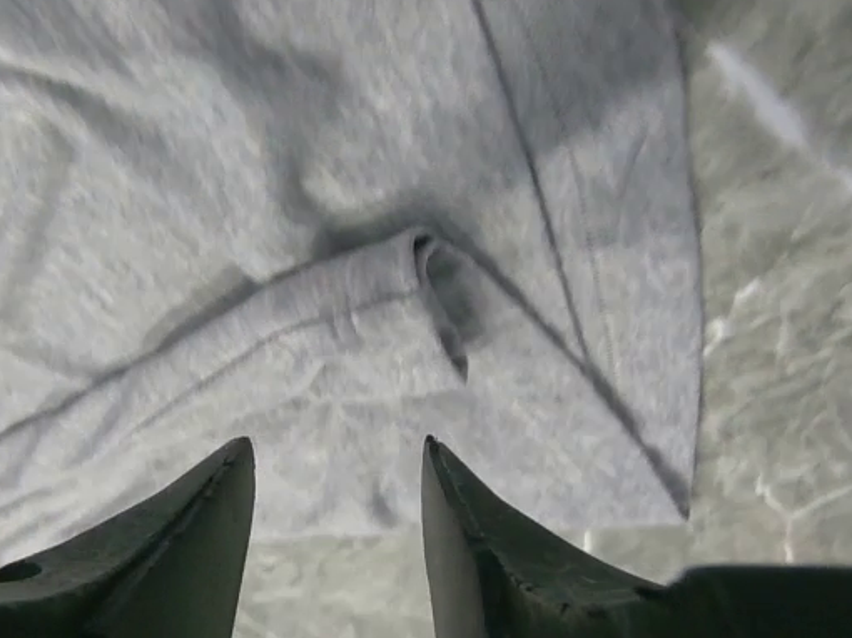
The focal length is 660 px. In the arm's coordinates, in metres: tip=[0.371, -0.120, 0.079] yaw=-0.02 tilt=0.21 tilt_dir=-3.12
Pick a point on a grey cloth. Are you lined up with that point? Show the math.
Grey cloth: pixel (139, 221)
Spot straight below the gripper: (380, 296)
Gap right in the image: about -0.076 m
Gap up in the image: about 0.005 m
Image right, in the arm's axes = (cos(yaw), sin(yaw)) = (cos(-0.02), sin(-0.02)) = (1.000, -0.020)
Image up, in the arm's axes = (-sin(yaw), cos(yaw)) = (0.020, 1.000)
Move = gap right * image right + gap up * image up = -0.076 * (1.000, -0.020) + 0.005 * (0.020, 1.000) = (-0.076, 0.007) m
Target = tip + move = (0.371, -0.120) + (-0.076, 0.007) = (0.295, -0.113) m
Distance to move = sqrt((-0.076)^2 + 0.007^2) = 0.076 m
Lined up (within 0.02 m)? 0.076 >= 0.02, so no
